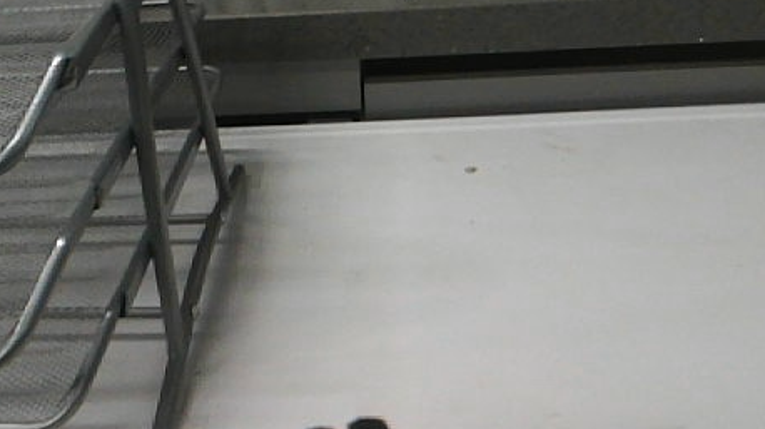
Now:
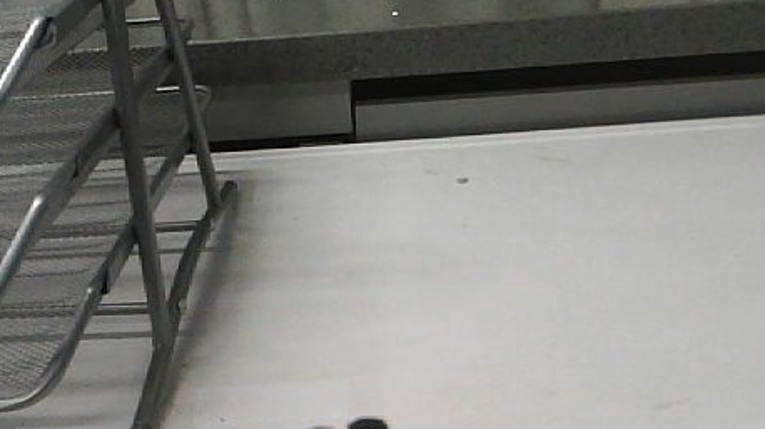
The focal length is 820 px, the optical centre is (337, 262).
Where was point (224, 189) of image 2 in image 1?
[233, 175]
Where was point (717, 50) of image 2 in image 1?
[733, 38]
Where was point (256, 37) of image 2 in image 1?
[266, 13]
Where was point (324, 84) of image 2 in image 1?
[335, 60]
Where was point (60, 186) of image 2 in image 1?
[80, 218]
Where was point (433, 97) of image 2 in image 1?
[443, 75]
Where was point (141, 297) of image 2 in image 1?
[154, 302]
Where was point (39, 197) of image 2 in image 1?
[61, 237]
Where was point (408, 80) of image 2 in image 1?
[419, 58]
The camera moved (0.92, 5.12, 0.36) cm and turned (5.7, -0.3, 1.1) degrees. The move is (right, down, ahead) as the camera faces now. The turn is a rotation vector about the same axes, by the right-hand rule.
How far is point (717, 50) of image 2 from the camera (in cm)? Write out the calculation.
Match in image 1: (733, 38)
Lens distortion: small
With the camera's turn undone = (733, 38) rotated by (-5.7, 0.3, -1.1) degrees = (726, 116)
Disparity in y = 116 - 50 = 66 px
Pixels from centre = 116 - 262 = -146 px
Depth = (focal length * move down - pixels from centre * move ahead) / disparity = (820 * 5.12 - (-146) * 0.36) / 66 = (4198.4 - (-52.56)) / 66 = 4250.96 / 66 = 64.4 cm
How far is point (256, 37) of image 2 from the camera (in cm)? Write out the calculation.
Match in image 1: (266, 13)
Lens distortion: small
With the camera's turn undone = (266, 13) rotated by (-5.7, 0.3, -1.1) degrees = (268, 101)
Disparity in y = 101 - 37 = 64 px
Pixels from centre = 101 - 262 = -161 px
Depth = (focal length * move down - pixels from centre * move ahead) / disparity = (820 * 5.12 - (-161) * 0.36) / 64 = (4198.4 - (-57.96)) / 64 = 4256.36 / 64 = 66.5 cm
